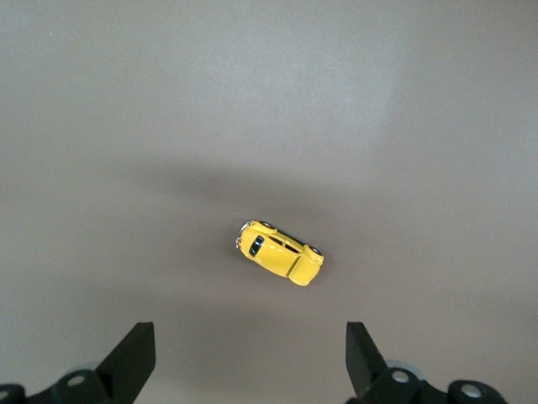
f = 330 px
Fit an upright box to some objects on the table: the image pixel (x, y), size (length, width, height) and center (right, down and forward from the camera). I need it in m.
- yellow toy car: [261, 242]; [0.104, 0.046, 0.036]; [0.013, 0.058, 0.394] m

